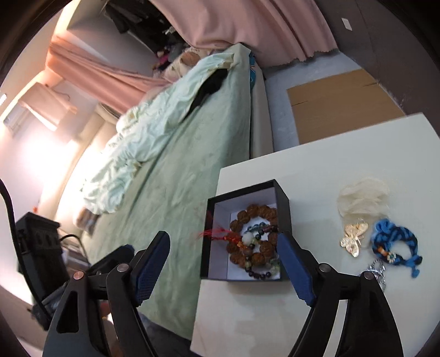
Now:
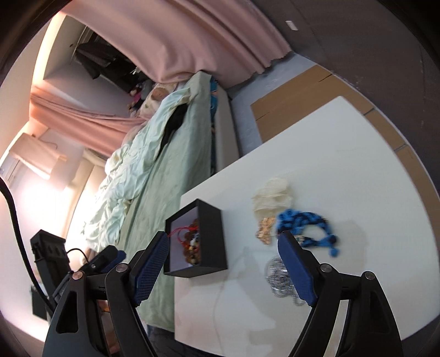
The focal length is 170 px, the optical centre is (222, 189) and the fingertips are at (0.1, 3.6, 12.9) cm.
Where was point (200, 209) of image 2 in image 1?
[276, 194]
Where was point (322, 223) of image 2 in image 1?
[412, 241]
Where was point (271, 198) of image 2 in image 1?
[374, 202]
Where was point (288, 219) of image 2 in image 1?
[386, 231]
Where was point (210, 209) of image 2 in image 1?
[283, 196]
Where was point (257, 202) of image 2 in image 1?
[355, 203]
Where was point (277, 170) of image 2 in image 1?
[364, 168]
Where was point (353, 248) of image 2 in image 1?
[432, 272]
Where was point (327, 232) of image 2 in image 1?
[413, 252]
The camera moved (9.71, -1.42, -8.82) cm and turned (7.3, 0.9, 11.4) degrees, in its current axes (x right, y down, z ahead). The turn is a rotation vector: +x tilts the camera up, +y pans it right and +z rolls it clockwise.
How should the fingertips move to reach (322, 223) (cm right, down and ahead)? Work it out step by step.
Match in image 1: (412, 241)
Lens distortion: too large to triangulate
Depth ≈ 16.9 cm
Right of the camera ≈ 11.6 cm
Down from the camera ≈ 3.9 cm
From the fingertips = (right, down, depth) - fingertips = (11.6, 3.9, 16.9) - (0.1, 3.6, 12.9) = (11.5, 0.3, 4.0) cm
Between the fingers? no
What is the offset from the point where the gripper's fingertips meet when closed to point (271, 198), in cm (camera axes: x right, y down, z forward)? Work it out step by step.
Match in image 1: (374, 202)
Lens distortion: too large to triangulate
Depth ≈ 21.7 cm
Right of the camera ≈ 6.5 cm
Down from the camera ≈ 1.2 cm
From the fingertips = (right, down, depth) - fingertips = (6.5, 1.2, 21.7) - (0.1, 3.6, 12.9) = (6.4, -2.4, 8.8) cm
Between the fingers? no
